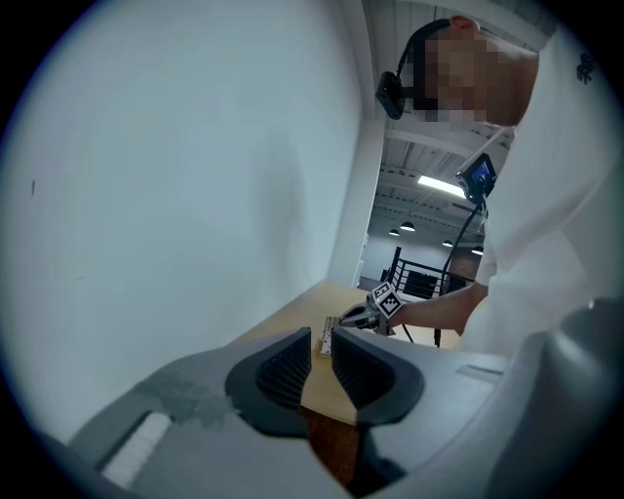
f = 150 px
Question: is pixel column 448, row 217 further away than 7000 mm from cam
True or false?
Answer: False.

Question: Pixel column 236, row 256 or pixel column 441, row 262, farther from camera?
Answer: Pixel column 441, row 262.

Question: Give me the depth of pixel column 176, row 257. [millimeters]
Answer: 221 mm.

Question: Which is farther from the spot the photo was taken from, pixel column 253, row 199 or pixel column 181, row 228?
Answer: Pixel column 253, row 199.

Question: In the actual world, pixel column 441, row 262 is how far from pixel column 379, row 134, in millimeters?
Answer: 3548 mm.

Question: depth from camera for pixel column 379, row 134
[millimeters]
Answer: 1239 mm.

